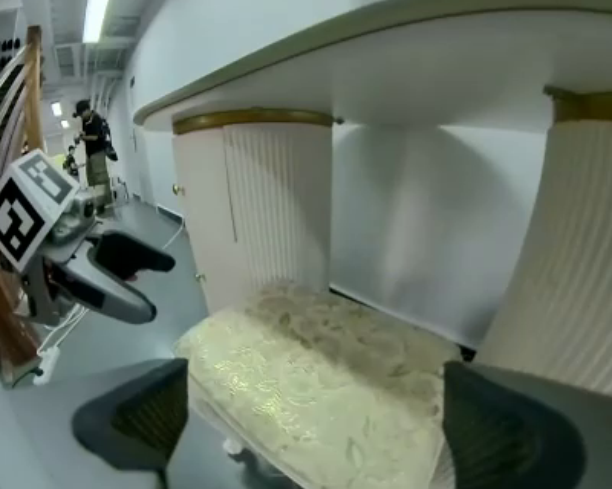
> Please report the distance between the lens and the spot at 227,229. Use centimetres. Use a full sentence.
From where the picture was taken, the spot at 227,229 is about 45.9 cm away.
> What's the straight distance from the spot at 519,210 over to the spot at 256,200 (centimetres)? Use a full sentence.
Measured in 3D, the distance from the spot at 519,210 to the spot at 256,200 is 63.1 cm.
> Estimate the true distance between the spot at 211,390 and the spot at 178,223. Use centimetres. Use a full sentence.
distance from the spot at 211,390 to the spot at 178,223 is roughly 225.9 cm
